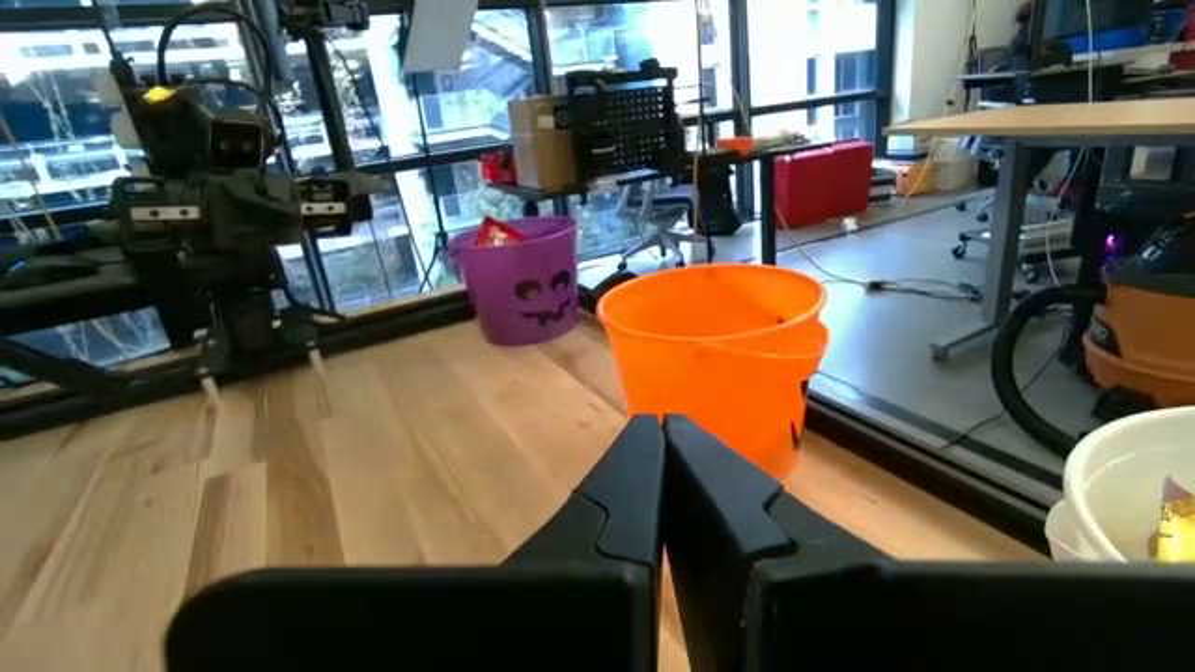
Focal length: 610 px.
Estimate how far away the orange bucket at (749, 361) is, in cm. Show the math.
True span: about 12.2 cm
Edge pixels: (604, 325), (806, 380)
Span in pixels = sqrt((806 - 604)^2 + (380 - 325)^2) = 209 px
Distance from the camera = focal length * true span / span in pixels = 610 * 12.2 / 209 = 35.6 cm
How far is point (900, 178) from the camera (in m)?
5.159
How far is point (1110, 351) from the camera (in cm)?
176.4
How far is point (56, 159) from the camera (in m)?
2.960
